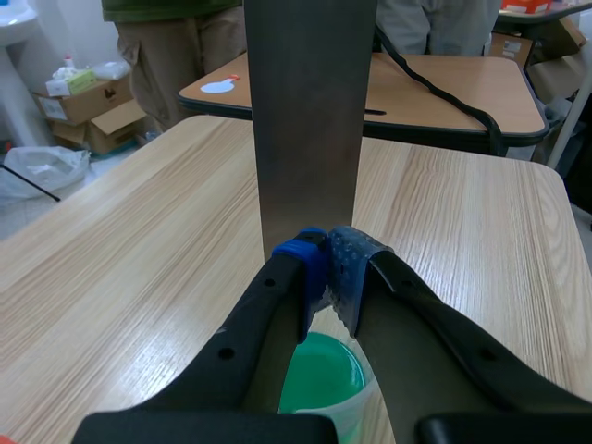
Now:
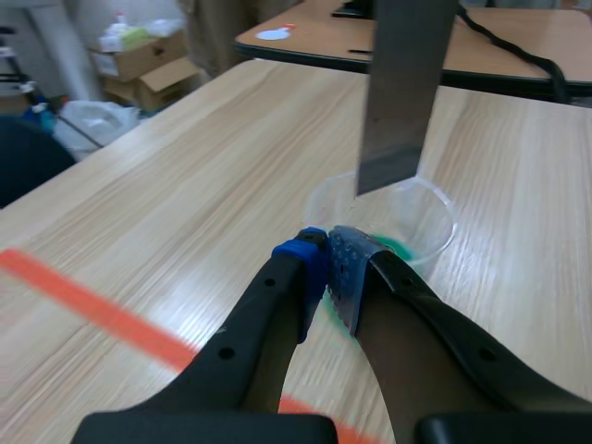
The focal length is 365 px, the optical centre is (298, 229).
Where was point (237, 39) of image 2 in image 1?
[181, 93]
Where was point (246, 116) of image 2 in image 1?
[187, 181]
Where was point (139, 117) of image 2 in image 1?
[90, 160]
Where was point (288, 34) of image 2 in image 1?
[233, 86]
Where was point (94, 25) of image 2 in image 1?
[40, 68]
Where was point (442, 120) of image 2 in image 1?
[387, 179]
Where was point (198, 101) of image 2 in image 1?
[137, 165]
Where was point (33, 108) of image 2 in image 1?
out of view
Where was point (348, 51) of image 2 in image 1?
hidden
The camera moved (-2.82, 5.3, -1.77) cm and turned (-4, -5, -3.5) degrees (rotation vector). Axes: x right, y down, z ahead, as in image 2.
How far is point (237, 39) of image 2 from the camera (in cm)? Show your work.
Same point in image 1: (181, 93)
Lens distortion: small
Without the rotation = (181, 93) rotated by (4, 5, 3.5) degrees = (222, 61)
Disparity in y = 61 - 39 = 22 px
Pixels from centre = 61 - 229 = -168 px
Depth = (focal length · move down - pixels from centre · move ahead) / disparity = (365 · 5.3 - (-168) · (-1.77)) / 22 = (1934.5 - 297.36) / 22 = 1637.14 / 22 = 74.4 cm
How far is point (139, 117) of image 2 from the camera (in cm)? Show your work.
Same point in image 1: (90, 160)
Lens distortion: small
Without the rotation = (90, 160) rotated by (4, 5, 3.5) degrees = (132, 125)
Disparity in y = 125 - 117 = 8 px, too small to triangulate
Depth by eye ≈ 195.9 cm
